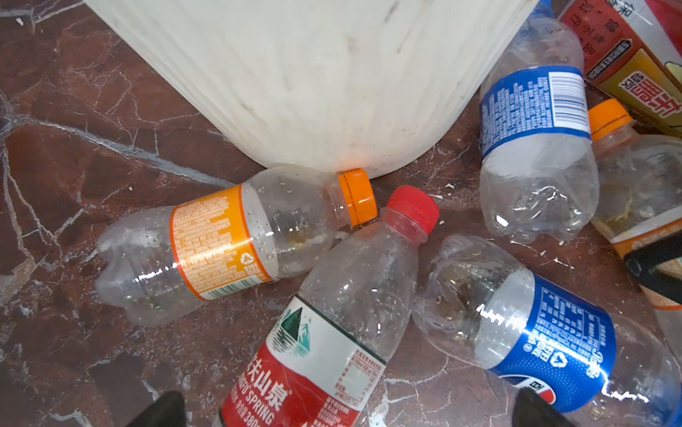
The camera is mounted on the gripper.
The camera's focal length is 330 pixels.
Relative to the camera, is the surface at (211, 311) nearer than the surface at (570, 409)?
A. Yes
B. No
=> B.
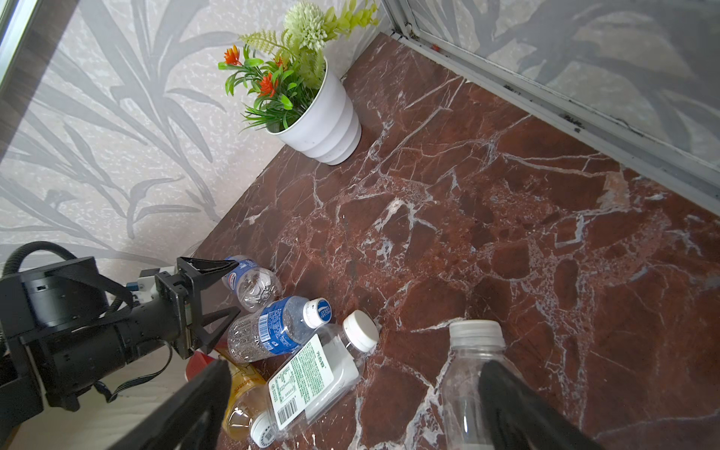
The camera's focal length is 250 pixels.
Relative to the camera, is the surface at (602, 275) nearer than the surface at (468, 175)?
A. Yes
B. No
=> A.
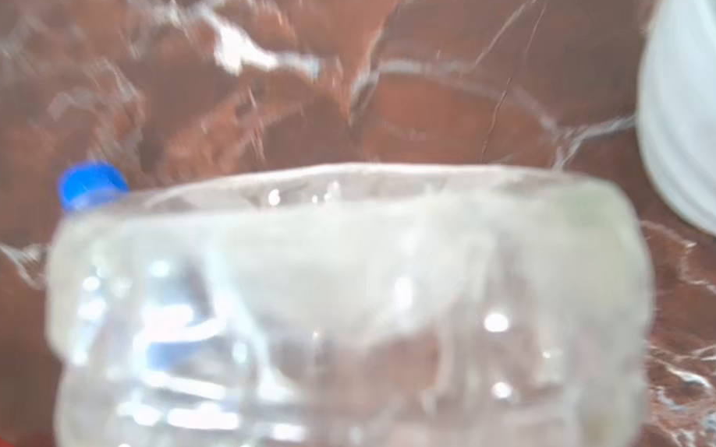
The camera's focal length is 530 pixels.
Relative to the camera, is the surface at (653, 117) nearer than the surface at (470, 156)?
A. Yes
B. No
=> A.
